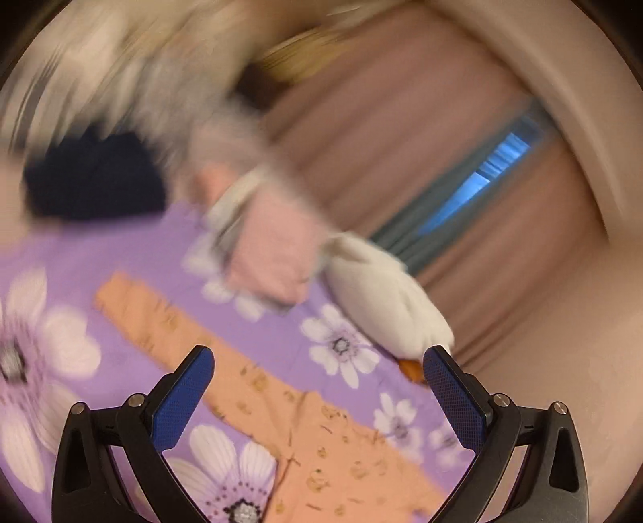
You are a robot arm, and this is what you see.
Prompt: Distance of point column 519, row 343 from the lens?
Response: About 1306 millimetres

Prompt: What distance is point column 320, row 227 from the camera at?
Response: About 663 millimetres

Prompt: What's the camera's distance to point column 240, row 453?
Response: About 260 millimetres

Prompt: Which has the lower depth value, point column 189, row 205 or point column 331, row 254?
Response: Point column 189, row 205

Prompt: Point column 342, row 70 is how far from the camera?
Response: About 1119 millimetres

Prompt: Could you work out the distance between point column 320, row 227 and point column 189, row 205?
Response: About 362 millimetres

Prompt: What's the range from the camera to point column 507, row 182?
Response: About 1109 millimetres

